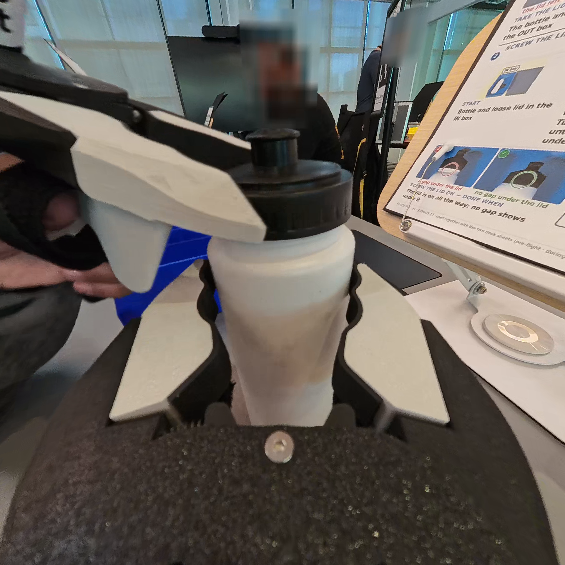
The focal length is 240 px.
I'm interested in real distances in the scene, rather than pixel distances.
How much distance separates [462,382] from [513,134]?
0.838ft

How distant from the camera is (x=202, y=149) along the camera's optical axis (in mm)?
128

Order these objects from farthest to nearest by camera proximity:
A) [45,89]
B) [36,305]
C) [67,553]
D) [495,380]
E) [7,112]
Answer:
[495,380] > [36,305] > [45,89] > [7,112] > [67,553]

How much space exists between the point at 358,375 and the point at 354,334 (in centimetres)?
1.6

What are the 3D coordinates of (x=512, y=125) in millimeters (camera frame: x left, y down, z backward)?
(-199, -136, -205)

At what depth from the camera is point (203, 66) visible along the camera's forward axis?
2942 mm

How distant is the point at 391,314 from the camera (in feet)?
0.295

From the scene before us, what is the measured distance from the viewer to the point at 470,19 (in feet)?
16.102

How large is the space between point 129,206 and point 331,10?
6494 mm

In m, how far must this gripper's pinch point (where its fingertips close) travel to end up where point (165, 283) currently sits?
0.205

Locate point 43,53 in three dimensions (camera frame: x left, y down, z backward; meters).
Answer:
(3.522, -3.375, -3.488)

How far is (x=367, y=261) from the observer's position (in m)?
0.464

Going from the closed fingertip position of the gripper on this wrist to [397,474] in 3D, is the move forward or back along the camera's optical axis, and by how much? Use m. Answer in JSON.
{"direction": "back", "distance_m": 0.098}

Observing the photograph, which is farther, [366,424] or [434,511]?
[366,424]

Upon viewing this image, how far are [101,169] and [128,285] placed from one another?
4.9 centimetres

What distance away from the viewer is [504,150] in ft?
0.677

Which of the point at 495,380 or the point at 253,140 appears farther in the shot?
the point at 495,380

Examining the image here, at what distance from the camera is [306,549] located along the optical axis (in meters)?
0.037

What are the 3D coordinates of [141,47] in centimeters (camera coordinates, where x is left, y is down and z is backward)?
(221.4, -369.1, -372.8)

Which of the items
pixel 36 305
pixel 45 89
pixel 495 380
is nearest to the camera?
pixel 45 89

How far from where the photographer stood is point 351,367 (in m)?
0.070

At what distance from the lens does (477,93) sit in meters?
0.235

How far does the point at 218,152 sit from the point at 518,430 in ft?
1.034

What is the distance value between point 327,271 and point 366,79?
1.669 meters

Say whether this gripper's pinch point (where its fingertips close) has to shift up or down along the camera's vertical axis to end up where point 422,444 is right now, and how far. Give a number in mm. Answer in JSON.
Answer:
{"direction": "down", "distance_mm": 47}

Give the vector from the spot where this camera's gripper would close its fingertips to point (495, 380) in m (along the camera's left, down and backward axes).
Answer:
(-0.212, 0.108, -0.093)

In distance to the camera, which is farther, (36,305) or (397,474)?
(36,305)
